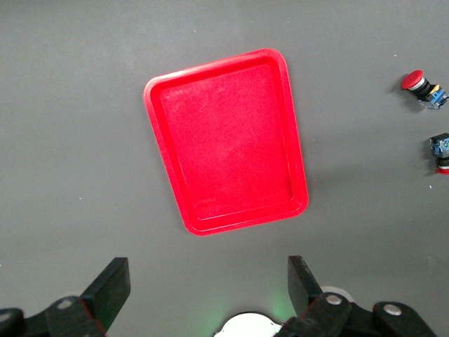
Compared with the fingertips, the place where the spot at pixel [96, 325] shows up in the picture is lower.
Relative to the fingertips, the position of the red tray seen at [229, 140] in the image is higher.
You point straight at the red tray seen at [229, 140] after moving 0.01 m right and 0.09 m up.
